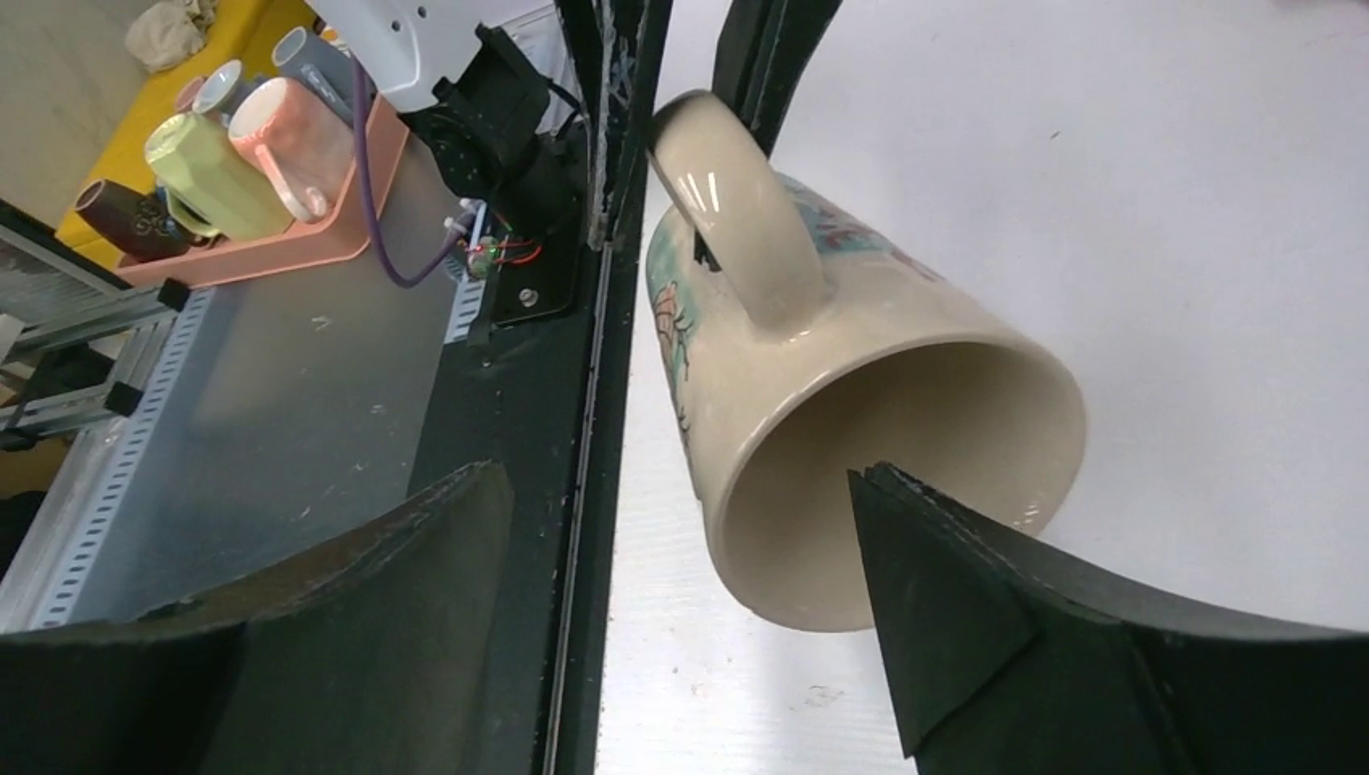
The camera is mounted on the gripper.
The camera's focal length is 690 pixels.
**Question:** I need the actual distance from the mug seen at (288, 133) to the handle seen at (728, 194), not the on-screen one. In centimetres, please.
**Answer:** 63.7 cm

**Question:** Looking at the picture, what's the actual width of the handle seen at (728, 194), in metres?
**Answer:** 0.018 m

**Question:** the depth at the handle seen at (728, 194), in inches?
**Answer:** 5.0 in

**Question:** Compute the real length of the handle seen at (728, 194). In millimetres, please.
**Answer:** 50 mm

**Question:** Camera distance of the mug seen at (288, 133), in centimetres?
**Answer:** 61.8 cm

